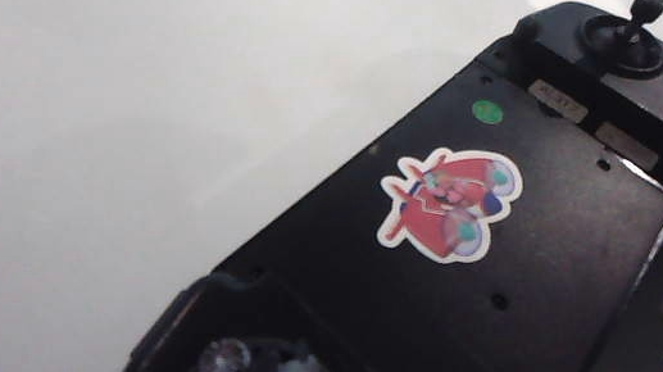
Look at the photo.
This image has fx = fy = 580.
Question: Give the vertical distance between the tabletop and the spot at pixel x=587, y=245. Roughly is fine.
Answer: 0.03 m.

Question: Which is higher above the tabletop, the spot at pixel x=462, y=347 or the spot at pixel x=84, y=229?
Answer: The spot at pixel x=462, y=347.

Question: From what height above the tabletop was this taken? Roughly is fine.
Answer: 0.16 m.

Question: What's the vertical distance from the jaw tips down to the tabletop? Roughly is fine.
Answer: 0.06 m.

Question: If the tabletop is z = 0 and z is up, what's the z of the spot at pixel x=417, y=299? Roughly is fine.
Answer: 0.03 m.

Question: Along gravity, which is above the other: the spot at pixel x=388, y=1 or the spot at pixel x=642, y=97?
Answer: The spot at pixel x=642, y=97.

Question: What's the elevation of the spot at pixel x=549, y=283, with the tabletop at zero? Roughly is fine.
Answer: 0.03 m.

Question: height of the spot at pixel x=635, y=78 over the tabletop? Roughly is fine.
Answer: 0.04 m.

